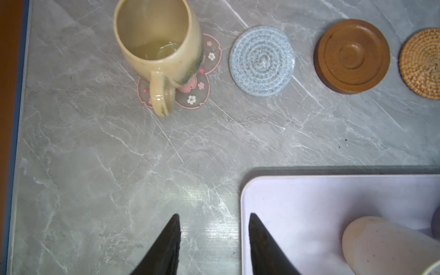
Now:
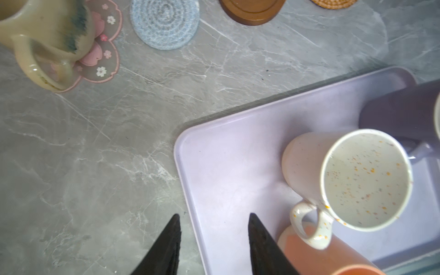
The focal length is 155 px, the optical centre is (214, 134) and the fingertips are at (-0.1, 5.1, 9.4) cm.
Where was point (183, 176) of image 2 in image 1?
[243, 218]
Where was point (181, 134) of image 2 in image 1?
[252, 179]
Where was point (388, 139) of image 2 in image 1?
out of view
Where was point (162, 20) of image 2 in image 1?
[258, 68]
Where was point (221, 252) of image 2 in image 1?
out of view
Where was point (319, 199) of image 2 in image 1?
out of view
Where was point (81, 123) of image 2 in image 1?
[161, 140]
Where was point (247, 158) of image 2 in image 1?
[307, 219]
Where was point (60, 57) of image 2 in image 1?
[171, 87]
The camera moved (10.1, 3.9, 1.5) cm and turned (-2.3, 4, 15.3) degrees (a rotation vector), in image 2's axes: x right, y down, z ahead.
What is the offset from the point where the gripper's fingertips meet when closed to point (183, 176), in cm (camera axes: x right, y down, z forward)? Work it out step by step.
In image 1: (243, 218)
Lens distortion: small
Without the rotation = (243, 218) rotated by (2.3, -4, -15.3) degrees = (251, 200)
Shift in x = 251 − 183 = 68 px
Pixels from centre = 251 − 214 = 37 px
Depth = (focal length × move right − pixels from centre × move ahead) ÷ shift = (155 × 10.1 − 37 × 1.5) ÷ 68 = (1565.5 − 55.5) ÷ 68 = 1510 ÷ 68 = 22.2 cm
Right of the camera ≈ -4.5 cm
Down from the camera ≈ 5.6 cm
From the fingertips = (right, down, depth) − fingertips = (-4.5, 5.6, 22.2) − (-0.1, 5.1, 9.4) = (-4.4, 0.5, 12.8) cm
Between the fingers? no
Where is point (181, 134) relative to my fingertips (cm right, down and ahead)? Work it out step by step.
In image 1: (252, 179)
Lens distortion: small
Without the rotation = (252, 179) rotated by (2.3, -4, -15.3) degrees = (250, 162)
Shift in x = 250 − 181 = 69 px
Pixels from centre = 250 − 214 = 36 px
Depth = (focal length × move right − pixels from centre × move ahead) ÷ shift = (155 × 10.1 − 36 × 1.5) ÷ 69 = (1565.5 − 54) ÷ 69 = 1511.5 ÷ 69 = 21.9 cm
Right of the camera = (x − centre x) × depth ÷ focal length = (181 − 214) × 21.9 ÷ 155 = -4.7 cm
Down from the camera = (y − centre y) × depth ÷ focal length = (134 − 134) × 21.9 ÷ 155 = 0.0 cm
From the fingertips = (right, down, depth) − fingertips = (-4.7, 0.0, 21.9) − (-0.1, 5.1, 9.4) = (-4.6, -5.1, 12.5) cm
Between the fingers? no
